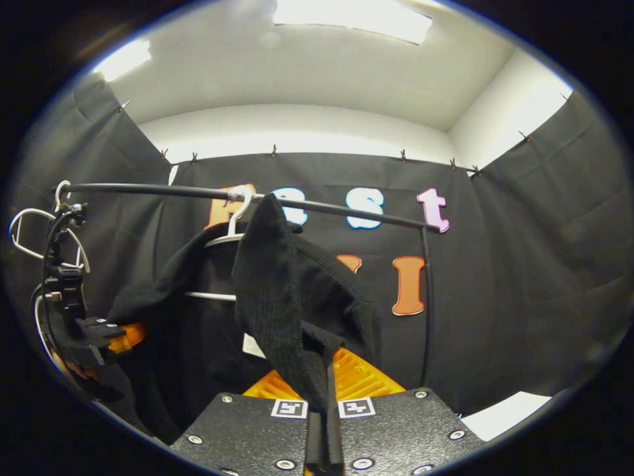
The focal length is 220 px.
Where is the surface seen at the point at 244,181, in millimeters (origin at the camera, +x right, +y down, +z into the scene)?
(-427, -380, 1160)

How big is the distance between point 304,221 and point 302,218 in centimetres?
2.4

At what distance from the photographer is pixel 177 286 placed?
10.88 inches

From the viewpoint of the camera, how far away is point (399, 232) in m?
1.027

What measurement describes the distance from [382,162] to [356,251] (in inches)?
26.69

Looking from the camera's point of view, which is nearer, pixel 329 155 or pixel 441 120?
pixel 329 155

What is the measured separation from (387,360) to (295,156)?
4.514 feet

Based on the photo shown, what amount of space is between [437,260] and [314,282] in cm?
92.9

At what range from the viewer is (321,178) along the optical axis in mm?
1167

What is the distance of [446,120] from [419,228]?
2.764 meters

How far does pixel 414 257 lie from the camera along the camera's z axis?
962 mm

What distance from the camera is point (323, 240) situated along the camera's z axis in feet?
3.459

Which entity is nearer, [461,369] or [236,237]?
[236,237]

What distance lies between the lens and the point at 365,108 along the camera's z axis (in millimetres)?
2090

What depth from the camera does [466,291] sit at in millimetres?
855

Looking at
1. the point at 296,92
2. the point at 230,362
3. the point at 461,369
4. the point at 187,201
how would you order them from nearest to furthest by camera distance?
the point at 230,362, the point at 461,369, the point at 187,201, the point at 296,92

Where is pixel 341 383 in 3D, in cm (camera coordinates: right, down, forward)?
(1.2, 8.5, 8.4)

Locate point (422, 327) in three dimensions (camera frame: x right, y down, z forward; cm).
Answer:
(49.5, 47.0, 81.4)

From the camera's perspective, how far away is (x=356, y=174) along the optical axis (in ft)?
3.848

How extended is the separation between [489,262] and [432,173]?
2.368 ft

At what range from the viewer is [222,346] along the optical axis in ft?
0.858

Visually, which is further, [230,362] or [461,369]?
[461,369]

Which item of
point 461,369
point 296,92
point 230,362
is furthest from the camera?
point 296,92
